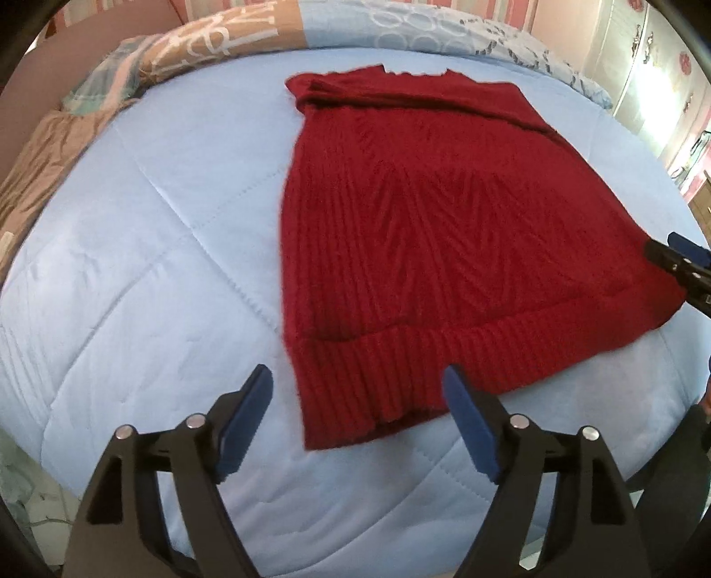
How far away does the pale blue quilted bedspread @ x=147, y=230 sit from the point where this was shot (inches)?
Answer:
Around 7.8 inches
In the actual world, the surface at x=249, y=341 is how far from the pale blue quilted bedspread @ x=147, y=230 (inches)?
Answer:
Around 6.4 inches
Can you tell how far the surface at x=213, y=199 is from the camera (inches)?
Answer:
Around 8.4 inches
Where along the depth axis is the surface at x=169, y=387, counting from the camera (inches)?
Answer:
Around 5.5 inches
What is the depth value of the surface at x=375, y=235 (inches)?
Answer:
Around 7.2 inches
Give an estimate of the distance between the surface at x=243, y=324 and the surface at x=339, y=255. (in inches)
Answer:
Around 3.0 inches
